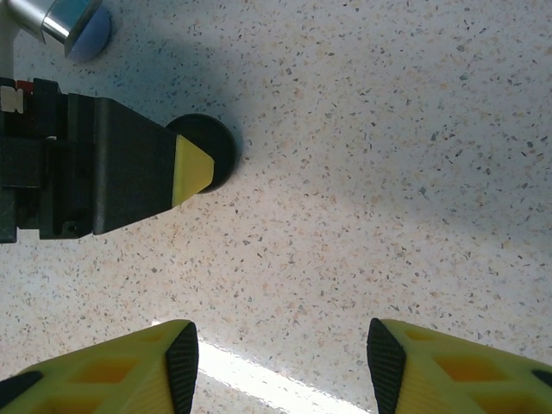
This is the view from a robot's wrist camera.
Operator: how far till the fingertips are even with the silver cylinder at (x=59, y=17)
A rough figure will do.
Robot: 92 mm
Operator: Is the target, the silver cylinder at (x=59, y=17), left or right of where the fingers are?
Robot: left
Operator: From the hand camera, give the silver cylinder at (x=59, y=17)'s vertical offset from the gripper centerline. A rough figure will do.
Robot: up: 83 mm
